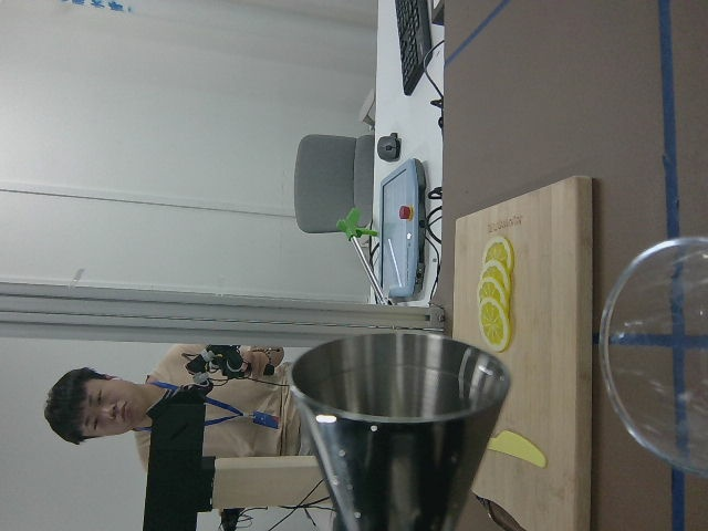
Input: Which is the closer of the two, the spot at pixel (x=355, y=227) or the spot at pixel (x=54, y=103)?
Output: Should be the spot at pixel (x=355, y=227).
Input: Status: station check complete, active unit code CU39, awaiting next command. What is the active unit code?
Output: CU39
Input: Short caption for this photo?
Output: Metal cup above a lemon prep station
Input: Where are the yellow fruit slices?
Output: They are lying on top of the wooden cutting board.
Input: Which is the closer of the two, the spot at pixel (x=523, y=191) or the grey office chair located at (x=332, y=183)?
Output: The nearer one is the spot at pixel (x=523, y=191).
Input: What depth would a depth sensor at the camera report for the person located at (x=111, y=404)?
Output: The camera is 1.52 m from the person located at (x=111, y=404).
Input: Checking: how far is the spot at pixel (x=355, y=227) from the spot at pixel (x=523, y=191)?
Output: Straight line: 0.84 m.
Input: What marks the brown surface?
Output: Strips of blue tape run across it in lines.
